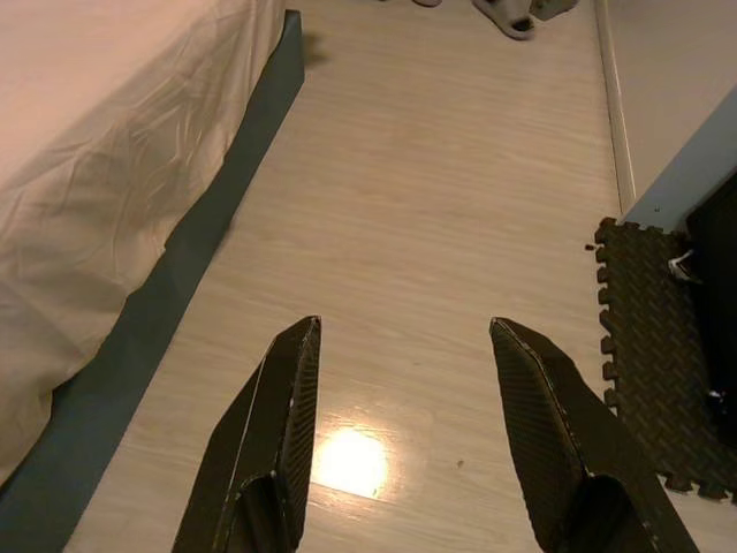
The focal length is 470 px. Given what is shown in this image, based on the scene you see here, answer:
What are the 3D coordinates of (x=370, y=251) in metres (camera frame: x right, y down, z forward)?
(0.008, -0.040, 0.979)

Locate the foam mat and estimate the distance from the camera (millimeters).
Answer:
[652,347], 863 millimeters

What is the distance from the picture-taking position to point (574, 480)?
7.0 centimetres

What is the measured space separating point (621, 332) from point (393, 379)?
0.443m

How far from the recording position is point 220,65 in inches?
31.74

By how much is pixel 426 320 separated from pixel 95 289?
557mm

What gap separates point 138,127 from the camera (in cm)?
64.2

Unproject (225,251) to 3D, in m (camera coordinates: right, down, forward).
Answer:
(-0.290, -0.039, 0.962)

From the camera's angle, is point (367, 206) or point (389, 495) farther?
point (367, 206)

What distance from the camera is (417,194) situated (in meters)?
1.073

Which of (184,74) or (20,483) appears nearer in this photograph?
(20,483)

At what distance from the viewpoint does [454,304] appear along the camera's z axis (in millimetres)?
921

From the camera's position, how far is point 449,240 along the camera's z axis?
1006mm

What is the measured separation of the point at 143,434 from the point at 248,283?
319 millimetres

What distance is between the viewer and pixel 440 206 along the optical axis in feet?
3.465

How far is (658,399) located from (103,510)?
92.4 cm

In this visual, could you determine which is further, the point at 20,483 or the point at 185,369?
the point at 185,369

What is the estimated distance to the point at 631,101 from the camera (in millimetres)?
1059
